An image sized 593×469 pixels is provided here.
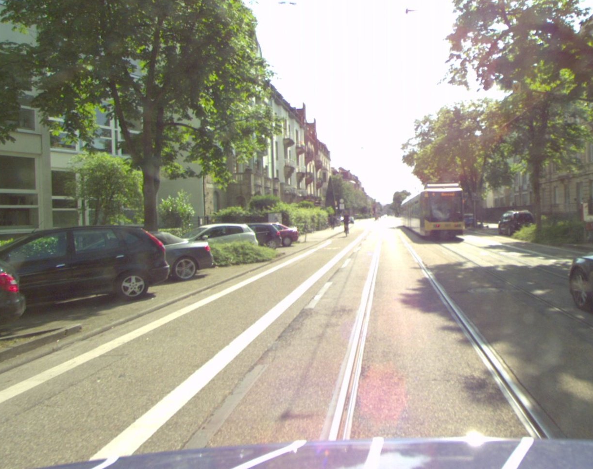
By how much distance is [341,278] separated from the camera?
1222 centimetres

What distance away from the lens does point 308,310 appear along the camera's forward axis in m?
8.31

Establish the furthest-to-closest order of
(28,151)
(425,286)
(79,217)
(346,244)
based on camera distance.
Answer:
(346,244), (79,217), (28,151), (425,286)

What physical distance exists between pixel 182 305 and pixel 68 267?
7.08 feet

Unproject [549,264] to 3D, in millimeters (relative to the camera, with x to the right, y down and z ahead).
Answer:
(7697, 938, 12236)

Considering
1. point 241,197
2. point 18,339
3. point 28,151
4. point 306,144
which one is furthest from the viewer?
point 306,144

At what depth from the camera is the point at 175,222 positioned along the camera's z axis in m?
27.0

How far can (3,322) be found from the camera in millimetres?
6973

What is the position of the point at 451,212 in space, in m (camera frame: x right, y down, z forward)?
(10.33, -1.45, 27.52)

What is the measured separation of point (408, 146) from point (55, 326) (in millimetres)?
54794

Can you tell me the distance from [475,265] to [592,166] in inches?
1239

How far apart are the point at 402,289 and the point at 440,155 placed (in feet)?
112

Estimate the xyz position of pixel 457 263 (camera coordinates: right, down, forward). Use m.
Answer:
(5.37, 0.94, 13.82)

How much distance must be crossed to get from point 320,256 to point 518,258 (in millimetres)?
8125

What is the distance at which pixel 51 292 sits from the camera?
916 cm

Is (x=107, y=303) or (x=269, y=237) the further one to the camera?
(x=269, y=237)

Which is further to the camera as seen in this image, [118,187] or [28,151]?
[118,187]

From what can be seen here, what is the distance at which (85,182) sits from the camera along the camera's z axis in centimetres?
2420

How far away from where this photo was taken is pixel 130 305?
32.2 feet

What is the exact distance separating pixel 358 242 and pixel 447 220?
19.1 feet

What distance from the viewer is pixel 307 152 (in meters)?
75.1

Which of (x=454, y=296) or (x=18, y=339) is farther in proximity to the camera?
(x=454, y=296)

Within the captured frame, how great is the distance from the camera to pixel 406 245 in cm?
2278
